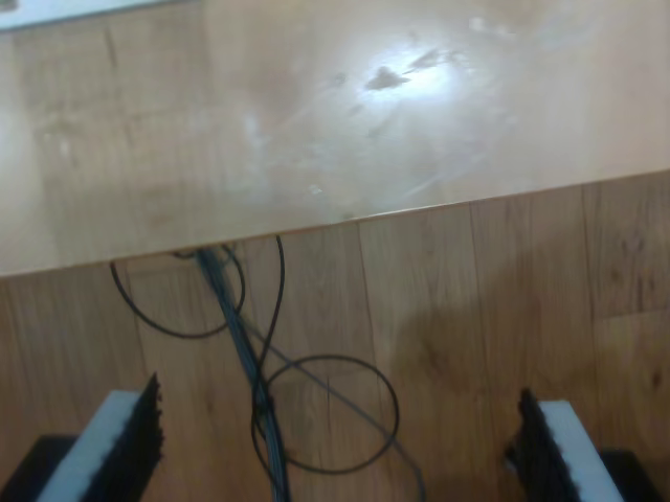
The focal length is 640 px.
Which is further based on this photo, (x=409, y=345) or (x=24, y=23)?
(x=409, y=345)

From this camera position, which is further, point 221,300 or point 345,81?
point 221,300

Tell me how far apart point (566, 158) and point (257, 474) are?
0.999m

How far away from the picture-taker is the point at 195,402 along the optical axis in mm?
1134

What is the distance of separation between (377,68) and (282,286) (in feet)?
2.697

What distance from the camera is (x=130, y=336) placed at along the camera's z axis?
1105mm

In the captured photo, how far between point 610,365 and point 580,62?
0.994 meters

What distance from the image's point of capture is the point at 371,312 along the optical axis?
112.7cm

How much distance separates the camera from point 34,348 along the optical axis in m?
1.100

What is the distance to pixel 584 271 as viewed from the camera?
1.147m

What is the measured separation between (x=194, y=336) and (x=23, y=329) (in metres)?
0.285

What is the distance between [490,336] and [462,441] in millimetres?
208

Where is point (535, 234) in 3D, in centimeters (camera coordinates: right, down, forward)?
(34.0, -2.5, 112.9)

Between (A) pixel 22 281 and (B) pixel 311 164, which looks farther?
(A) pixel 22 281

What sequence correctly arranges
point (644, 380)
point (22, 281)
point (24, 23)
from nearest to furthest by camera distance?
point (24, 23)
point (22, 281)
point (644, 380)

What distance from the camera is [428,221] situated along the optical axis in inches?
43.66

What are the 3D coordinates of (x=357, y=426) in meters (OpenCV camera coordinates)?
(0.027, 0.324, 1.166)

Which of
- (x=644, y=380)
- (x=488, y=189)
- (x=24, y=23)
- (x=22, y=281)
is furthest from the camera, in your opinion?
(x=644, y=380)

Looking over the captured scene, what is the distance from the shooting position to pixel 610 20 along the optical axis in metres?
0.310

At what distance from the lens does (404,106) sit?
1.022ft

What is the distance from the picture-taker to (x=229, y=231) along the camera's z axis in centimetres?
31.4

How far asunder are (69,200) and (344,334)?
856 millimetres

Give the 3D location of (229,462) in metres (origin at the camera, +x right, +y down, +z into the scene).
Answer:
(-0.205, 0.388, 1.161)
